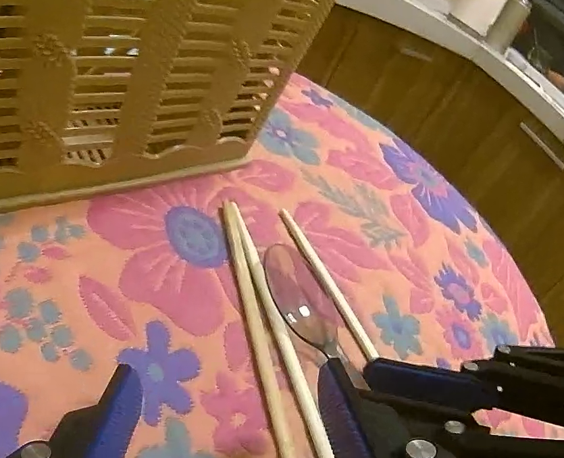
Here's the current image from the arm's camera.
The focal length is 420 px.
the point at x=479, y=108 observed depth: 91.8cm
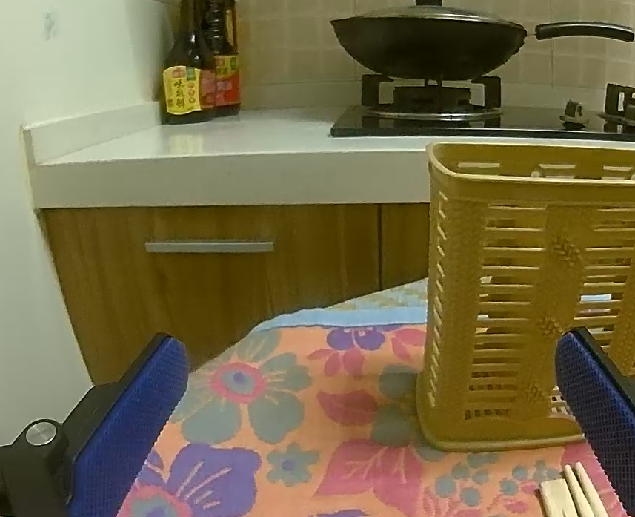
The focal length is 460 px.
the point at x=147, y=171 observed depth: 43.4cm
